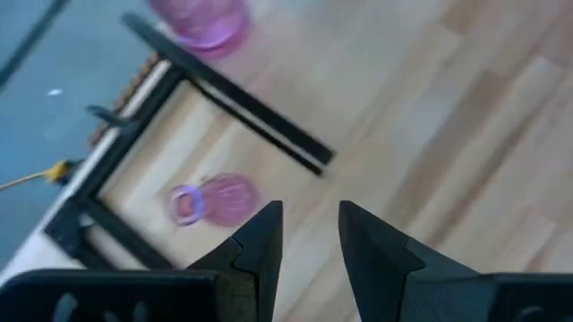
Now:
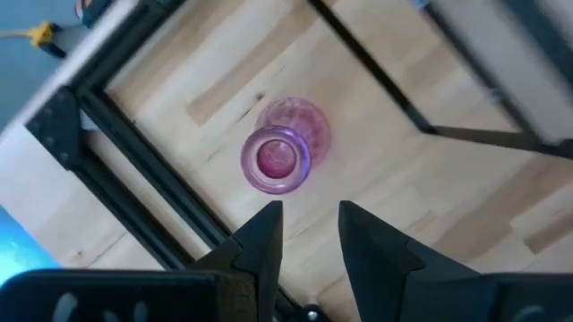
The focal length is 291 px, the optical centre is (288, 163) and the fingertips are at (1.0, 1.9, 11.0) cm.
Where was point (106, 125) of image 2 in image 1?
[99, 220]
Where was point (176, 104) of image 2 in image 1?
[148, 194]
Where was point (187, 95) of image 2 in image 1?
[154, 187]
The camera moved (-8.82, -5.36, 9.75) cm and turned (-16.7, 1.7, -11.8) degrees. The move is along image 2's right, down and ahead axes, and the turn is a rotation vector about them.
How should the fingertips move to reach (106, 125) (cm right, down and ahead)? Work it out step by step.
Same point in image 1: (99, 220)
Lens distortion: small
Without the rotation = (99, 220) rotated by (16.7, -1.7, 11.8) degrees = (86, 93)
Parallax in y = 93 − 125 = -32 px
Pixels from centre = 93 − 163 = -70 px
Depth = (focal length × move down − pixels from centre × move ahead) / parallax = (291 × (-5.36) − (-70) × 9.75) / (-32) = (-1559.76 − (-682.5)) / (-32) = -877.26 / (-32) = 27.4 cm
Right of the camera ≈ -17.3 cm
Down from the camera ≈ -3.6 cm
Offset = (right, down, depth) − fingertips = (-17.3, -3.6, 27.4) − (1.0, 1.9, 11.0) = (-18.3, -5.5, 16.4) cm
Would the fingertips close on that exact spot? no
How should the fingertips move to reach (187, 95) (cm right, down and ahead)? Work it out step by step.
Same point in image 1: (154, 187)
Lens distortion: small
Without the rotation = (154, 187) rotated by (16.7, -1.7, 11.8) degrees = (146, 71)
Parallax in x = 146 − 187 = -41 px
Pixels from centre = 146 − 288 = -142 px
Depth = (focal length × move right − pixels from centre × move ahead) / parallax = (291 × (-8.82) − (-142) × 9.75) / (-41) = (-2566.62 − (-1384.5)) / (-41) = -1182.12 / (-41) = 28.8 cm
Right of the camera = (x − centre x) × depth / focal length = (187 − 288) × 28.8 / 291 = -10.0 cm
Down from the camera = (y − centre y) × depth / focal length = (95 − 163) × 28.8 / 291 = -6.7 cm
Offset = (right, down, depth) − fingertips = (-10.0, -6.7, 28.8) − (1.0, 1.9, 11.0) = (-11.0, -8.6, 17.8) cm
Would the fingertips close on that exact spot? no
